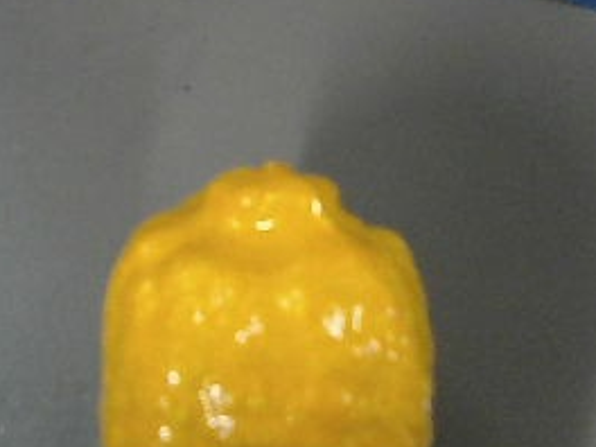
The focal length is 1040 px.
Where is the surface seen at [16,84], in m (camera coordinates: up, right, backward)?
(0.024, -0.049, -0.178)

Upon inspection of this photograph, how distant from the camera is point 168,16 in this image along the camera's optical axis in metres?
0.18

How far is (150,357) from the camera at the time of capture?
0.427 ft

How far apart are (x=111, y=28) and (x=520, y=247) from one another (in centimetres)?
8.3

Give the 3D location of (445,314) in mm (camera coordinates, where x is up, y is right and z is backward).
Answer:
(-16, 26, -196)

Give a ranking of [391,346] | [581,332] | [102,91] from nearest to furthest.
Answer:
[391,346] < [102,91] < [581,332]

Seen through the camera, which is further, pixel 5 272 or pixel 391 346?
pixel 5 272

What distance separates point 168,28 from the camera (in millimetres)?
179

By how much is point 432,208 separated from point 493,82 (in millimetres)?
25

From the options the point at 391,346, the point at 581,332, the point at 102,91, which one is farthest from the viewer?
the point at 581,332

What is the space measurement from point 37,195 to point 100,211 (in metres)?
0.01

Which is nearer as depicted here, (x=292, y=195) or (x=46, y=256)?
(x=292, y=195)

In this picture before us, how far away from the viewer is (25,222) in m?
0.18

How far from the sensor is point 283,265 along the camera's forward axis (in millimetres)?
133

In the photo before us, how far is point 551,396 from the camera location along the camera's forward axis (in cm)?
20.2

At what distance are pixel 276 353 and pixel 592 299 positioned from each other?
9.0 cm

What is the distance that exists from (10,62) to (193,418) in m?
0.08

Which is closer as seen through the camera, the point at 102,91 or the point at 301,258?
the point at 301,258

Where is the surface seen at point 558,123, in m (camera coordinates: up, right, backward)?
(0.018, 0.046, -0.191)

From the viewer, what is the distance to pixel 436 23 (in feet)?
0.60

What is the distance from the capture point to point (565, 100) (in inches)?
7.49

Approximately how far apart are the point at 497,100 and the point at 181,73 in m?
0.06

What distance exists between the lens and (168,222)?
14.0 cm
